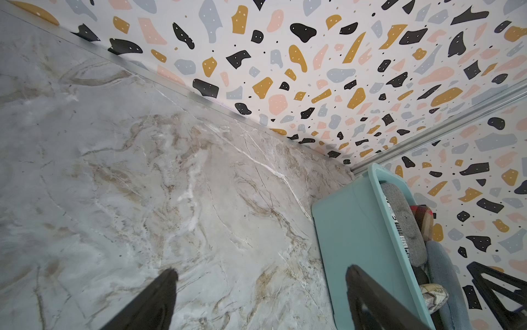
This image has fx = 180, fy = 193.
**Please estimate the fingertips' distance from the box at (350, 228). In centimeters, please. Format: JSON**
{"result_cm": 33.3}

